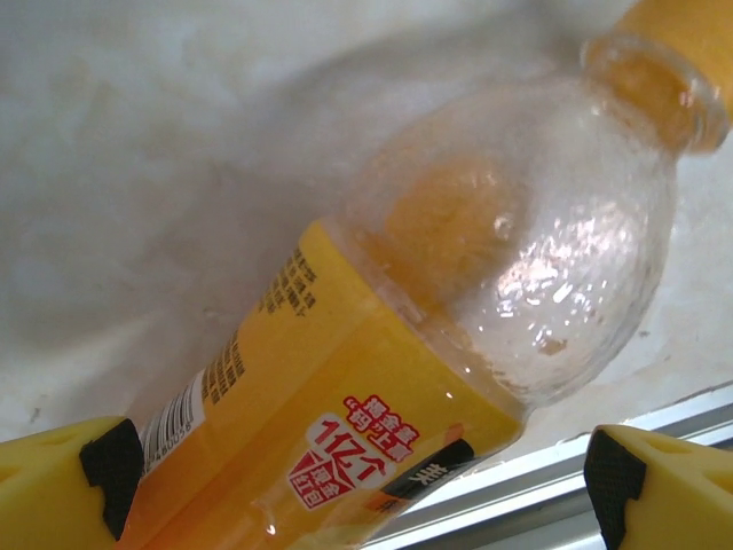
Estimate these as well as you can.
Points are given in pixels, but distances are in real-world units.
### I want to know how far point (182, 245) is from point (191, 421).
5.5 centimetres

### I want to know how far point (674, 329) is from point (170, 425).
14.9 centimetres

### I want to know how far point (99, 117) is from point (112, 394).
8.2 centimetres

